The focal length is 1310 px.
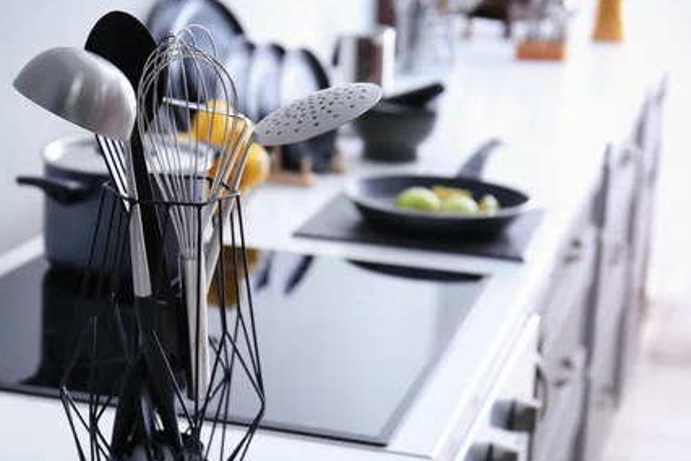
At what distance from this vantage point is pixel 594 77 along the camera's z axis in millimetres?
2868

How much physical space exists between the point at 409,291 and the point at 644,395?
2.09m

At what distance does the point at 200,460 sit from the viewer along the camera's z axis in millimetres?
945

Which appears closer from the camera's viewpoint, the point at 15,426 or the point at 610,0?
the point at 15,426

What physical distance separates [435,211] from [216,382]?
0.56 m

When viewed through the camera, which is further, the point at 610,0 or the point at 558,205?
the point at 610,0

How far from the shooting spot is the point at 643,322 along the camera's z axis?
3856 millimetres

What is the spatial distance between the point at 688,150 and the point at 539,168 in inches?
76.3

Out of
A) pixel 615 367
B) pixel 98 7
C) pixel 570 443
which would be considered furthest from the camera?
pixel 615 367

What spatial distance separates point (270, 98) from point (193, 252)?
1158 mm

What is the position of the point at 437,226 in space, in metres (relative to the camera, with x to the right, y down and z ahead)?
(0.11, -0.01, 1.64)

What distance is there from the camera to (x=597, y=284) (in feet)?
7.50

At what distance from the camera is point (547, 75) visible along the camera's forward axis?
2.89 meters

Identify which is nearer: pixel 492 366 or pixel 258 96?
pixel 492 366

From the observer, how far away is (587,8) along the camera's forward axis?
3.89 m

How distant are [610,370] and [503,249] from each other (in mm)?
1333

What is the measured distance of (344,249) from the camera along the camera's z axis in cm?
164

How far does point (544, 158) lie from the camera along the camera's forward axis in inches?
84.3

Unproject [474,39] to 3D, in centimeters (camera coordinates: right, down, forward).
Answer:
(34, -50, 344)

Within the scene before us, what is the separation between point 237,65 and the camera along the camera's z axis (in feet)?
6.72

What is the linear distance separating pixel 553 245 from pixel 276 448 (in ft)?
2.36

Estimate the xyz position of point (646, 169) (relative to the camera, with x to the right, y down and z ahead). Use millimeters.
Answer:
(698, -141, 3061)

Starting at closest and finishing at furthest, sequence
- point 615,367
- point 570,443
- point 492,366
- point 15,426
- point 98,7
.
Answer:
point 15,426, point 492,366, point 98,7, point 570,443, point 615,367
